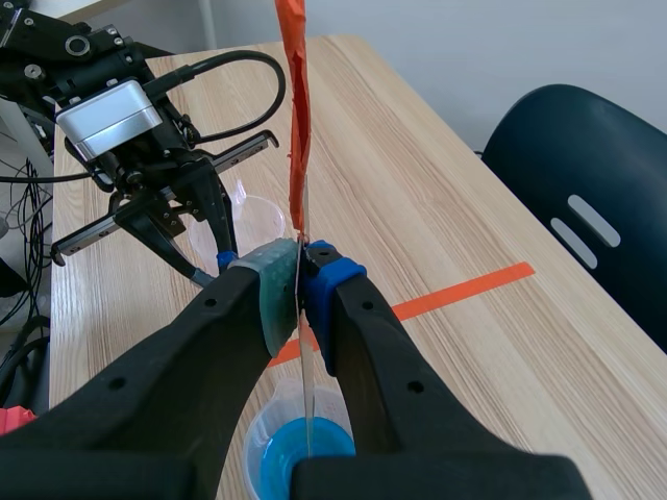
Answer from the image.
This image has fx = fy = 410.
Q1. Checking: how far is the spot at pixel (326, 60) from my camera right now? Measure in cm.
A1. Around 79.2 centimeters.

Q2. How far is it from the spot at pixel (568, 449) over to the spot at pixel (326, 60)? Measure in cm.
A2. Around 73.3 centimeters.

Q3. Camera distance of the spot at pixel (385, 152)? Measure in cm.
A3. Around 62.4 centimeters.

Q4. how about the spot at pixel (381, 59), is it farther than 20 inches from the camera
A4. Yep.

